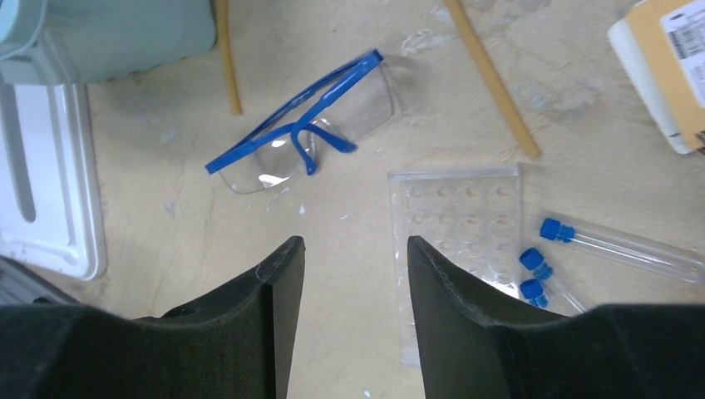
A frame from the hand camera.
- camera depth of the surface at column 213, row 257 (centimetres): 34.3
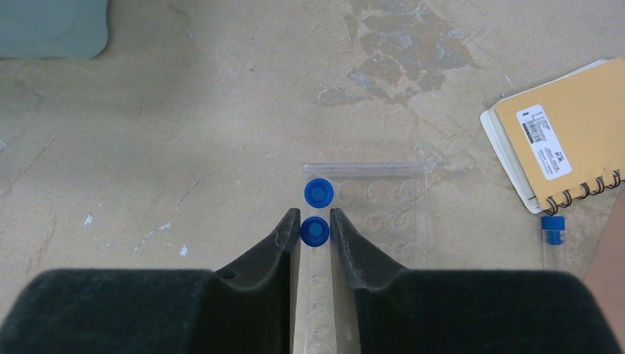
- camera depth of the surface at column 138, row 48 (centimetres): 23.1
